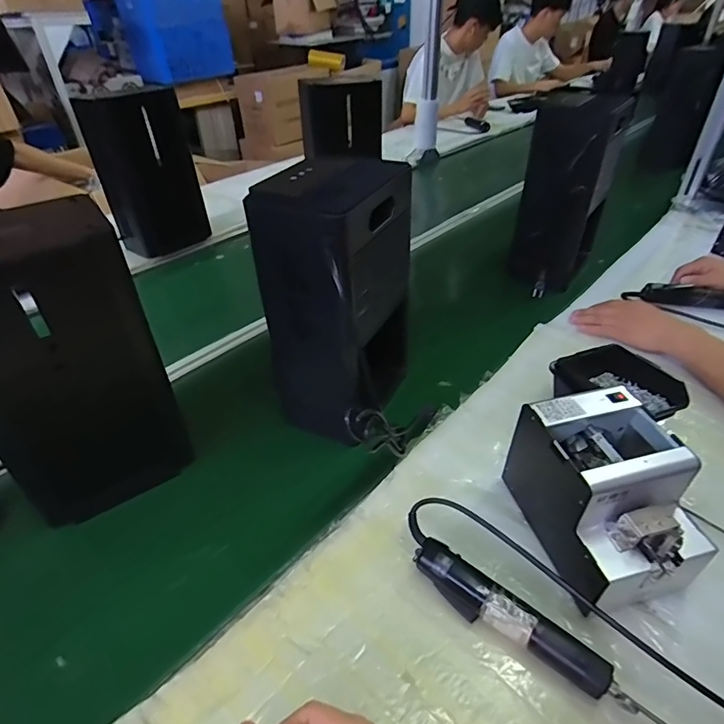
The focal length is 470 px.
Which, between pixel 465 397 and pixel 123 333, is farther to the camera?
pixel 465 397

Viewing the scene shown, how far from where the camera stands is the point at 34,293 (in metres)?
0.443

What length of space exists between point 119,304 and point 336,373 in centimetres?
26.2

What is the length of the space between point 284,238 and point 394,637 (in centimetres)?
43.5

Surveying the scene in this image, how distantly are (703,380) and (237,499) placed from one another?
0.748 m

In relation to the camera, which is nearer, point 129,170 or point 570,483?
point 570,483

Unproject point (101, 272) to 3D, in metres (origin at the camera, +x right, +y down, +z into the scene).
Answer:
(-0.254, -0.087, 0.459)

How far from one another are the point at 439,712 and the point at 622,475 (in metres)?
0.273

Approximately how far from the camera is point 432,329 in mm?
1399

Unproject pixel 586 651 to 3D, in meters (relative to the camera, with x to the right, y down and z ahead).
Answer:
(0.205, 0.264, 0.431)

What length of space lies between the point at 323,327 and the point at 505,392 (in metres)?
0.344

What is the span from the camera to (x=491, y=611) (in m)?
0.460

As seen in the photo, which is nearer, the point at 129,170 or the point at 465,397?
the point at 465,397

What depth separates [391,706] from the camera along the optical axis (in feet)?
1.398

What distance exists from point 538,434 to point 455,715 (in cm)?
27.4

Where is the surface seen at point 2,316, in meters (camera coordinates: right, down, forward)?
(-0.336, -0.043, 0.441)

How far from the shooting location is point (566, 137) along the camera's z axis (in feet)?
2.608

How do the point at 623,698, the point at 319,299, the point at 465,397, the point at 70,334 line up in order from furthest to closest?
the point at 465,397 → the point at 319,299 → the point at 70,334 → the point at 623,698

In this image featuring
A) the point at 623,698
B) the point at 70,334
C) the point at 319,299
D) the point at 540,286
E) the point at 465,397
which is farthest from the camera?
the point at 540,286

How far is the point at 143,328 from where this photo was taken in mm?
534

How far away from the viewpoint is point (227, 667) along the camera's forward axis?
17.96 inches

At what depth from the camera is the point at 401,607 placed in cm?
49.4

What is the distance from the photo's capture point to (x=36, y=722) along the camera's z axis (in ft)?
1.428
